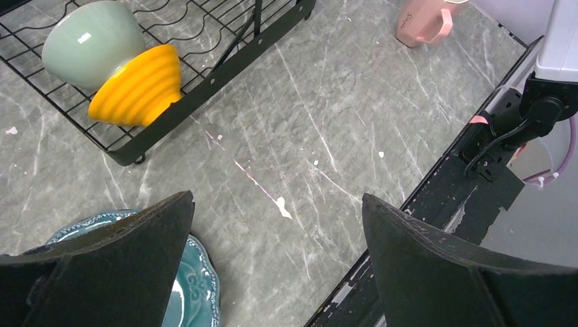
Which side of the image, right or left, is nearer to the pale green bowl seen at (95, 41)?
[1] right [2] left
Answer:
2
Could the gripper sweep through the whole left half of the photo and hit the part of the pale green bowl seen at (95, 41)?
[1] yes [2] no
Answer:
1
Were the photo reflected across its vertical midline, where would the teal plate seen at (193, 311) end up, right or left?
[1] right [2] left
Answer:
1
